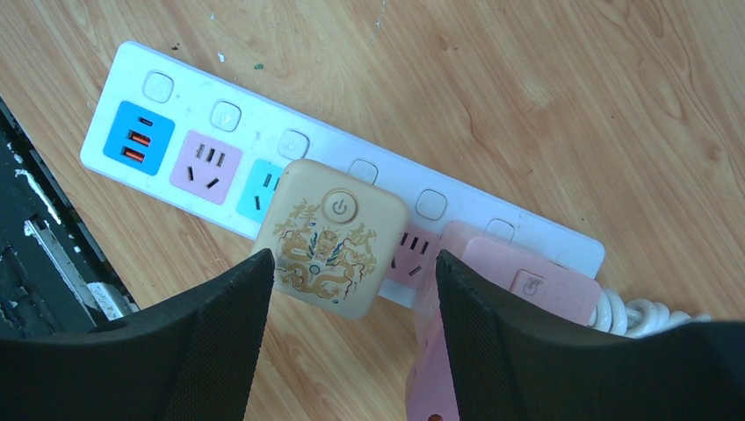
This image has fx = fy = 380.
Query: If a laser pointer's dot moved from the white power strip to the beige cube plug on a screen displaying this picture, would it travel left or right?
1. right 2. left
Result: 1
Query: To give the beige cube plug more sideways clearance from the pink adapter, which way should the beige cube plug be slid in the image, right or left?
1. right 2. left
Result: 2
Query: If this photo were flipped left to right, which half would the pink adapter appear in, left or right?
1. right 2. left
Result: 2
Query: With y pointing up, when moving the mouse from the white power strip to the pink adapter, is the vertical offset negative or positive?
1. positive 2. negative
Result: 2
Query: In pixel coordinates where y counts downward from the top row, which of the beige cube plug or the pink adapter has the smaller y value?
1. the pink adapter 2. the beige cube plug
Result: 2
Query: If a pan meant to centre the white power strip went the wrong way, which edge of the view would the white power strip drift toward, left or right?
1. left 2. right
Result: 1
